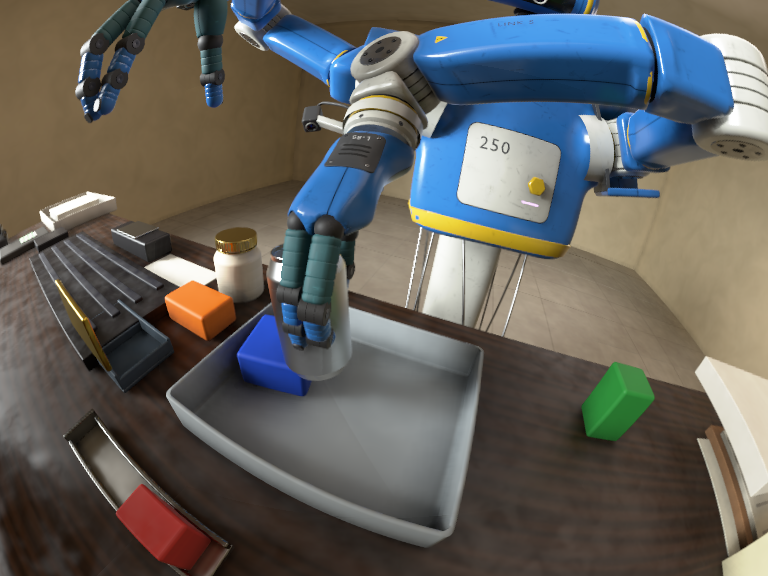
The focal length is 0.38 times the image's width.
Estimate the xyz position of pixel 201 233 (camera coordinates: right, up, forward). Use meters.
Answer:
(-1.807, 0.540, 2.481)

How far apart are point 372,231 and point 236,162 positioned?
95.14 inches

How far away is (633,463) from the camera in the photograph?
0.221m

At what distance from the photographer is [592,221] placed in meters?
3.640

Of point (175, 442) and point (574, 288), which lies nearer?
point (175, 442)

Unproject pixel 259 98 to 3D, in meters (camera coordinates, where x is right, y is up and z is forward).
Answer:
(-1.856, 2.824, 3.459)

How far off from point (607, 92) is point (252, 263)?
17.73 inches

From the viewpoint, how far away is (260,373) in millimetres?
271

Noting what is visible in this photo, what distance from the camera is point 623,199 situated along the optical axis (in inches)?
129.44

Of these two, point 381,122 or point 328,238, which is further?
point 381,122

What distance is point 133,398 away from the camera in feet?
0.742

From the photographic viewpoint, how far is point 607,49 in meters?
0.103

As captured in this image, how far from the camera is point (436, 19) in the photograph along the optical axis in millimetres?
2965

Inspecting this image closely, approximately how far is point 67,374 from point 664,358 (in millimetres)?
3185

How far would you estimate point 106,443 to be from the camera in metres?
0.164

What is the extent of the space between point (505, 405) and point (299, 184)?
507.1cm

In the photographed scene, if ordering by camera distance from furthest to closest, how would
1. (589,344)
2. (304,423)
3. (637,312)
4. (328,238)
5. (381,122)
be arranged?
(637,312)
(589,344)
(304,423)
(381,122)
(328,238)

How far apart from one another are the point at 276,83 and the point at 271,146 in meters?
1.073

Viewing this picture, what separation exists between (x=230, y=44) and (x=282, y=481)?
14.641ft

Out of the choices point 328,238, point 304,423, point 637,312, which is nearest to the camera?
point 328,238

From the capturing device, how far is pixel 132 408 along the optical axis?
0.216 metres

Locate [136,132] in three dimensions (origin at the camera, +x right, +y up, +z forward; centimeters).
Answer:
(-256.9, 161.4, 195.9)
